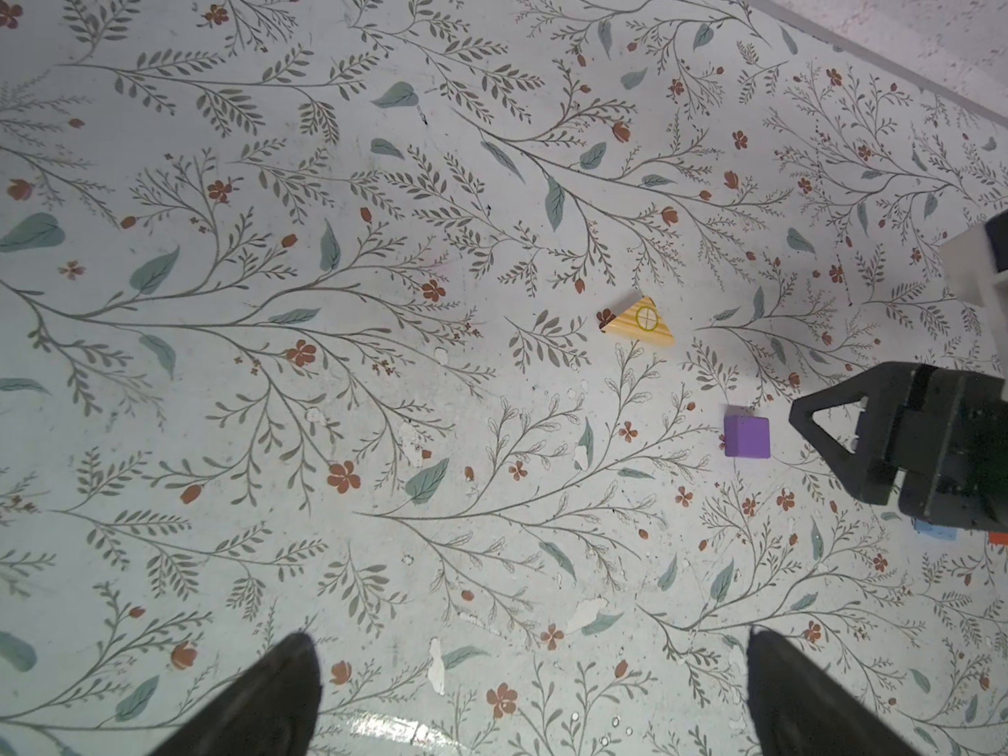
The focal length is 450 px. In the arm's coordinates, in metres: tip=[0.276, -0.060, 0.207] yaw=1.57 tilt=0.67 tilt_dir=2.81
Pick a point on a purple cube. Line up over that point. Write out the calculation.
Purple cube: pixel (745, 430)
Where the gripper would land: (454, 538)
Offset right in the picture ≈ 0.217 m
Offset up in the picture ≈ 0.067 m
Picture right, in the arm's axes = (cos(yaw), sin(yaw)) = (cos(1.57), sin(1.57)) = (0.001, 1.000)
Picture up, in the arm's axes = (-sin(yaw), cos(yaw)) = (-1.000, 0.001)
Move = offset right * picture right + offset up * picture up = 0.217 * (0.001, 1.000) + 0.067 * (-1.000, 0.001) = (-0.067, 0.217) m
Target = tip + move = (0.276, -0.060) + (-0.067, 0.217) = (0.209, 0.157) m
Distance to move = sqrt((-0.067)^2 + 0.217^2) = 0.227 m
Lined up already (within 0.02 m)? 0.227 >= 0.02, so no
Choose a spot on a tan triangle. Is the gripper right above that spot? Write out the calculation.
Tan triangle: pixel (641, 323)
Where the gripper would land: (454, 538)
Offset right in the picture ≈ 0.132 m
Offset up in the picture ≈ 0.140 m
Picture right, in the arm's axes = (cos(yaw), sin(yaw)) = (cos(1.57), sin(1.57)) = (0.001, 1.000)
Picture up, in the arm's axes = (-sin(yaw), cos(yaw)) = (-1.000, 0.001)
Move = offset right * picture right + offset up * picture up = 0.132 * (0.001, 1.000) + 0.140 * (-1.000, 0.001) = (-0.140, 0.132) m
Target = tip + move = (0.276, -0.060) + (-0.140, 0.132) = (0.136, 0.072) m
Distance to move = sqrt((-0.140)^2 + 0.132^2) = 0.192 m
Lined up (within 0.02 m)? 0.192 >= 0.02, so no
